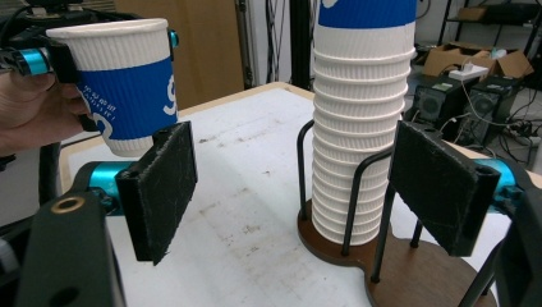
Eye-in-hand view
Input: distance camera the surface at [276, 166]
No need to be exact.
Output: I'd estimate 447 mm.
Input: is the held cup seen at [125, 83] behind the surface at [216, 269] depth-wise
Answer yes or no.
Output: no
Input: Has the surface at [179, 47] got more than 3000 mm of space between it and the camera? Answer yes or no.
Output: no
